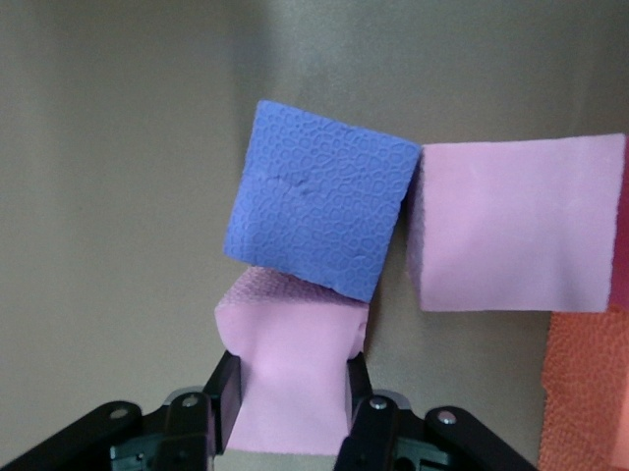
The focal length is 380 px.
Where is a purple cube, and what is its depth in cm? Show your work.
Location: (319, 202)
Edges: (242, 174), (394, 224)
Apparent span = sqrt((394 - 242)**2 + (224 - 174)**2) = 160 px
Actual span ~ 5.8 cm
Depth = focal length * actual span / apparent span = 380 * 5.8 / 160 = 13.8 cm
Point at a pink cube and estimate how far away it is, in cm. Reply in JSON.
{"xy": [291, 377], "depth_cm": 14.2}
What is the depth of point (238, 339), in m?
0.140
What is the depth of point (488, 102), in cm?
17.6
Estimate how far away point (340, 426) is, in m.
0.146
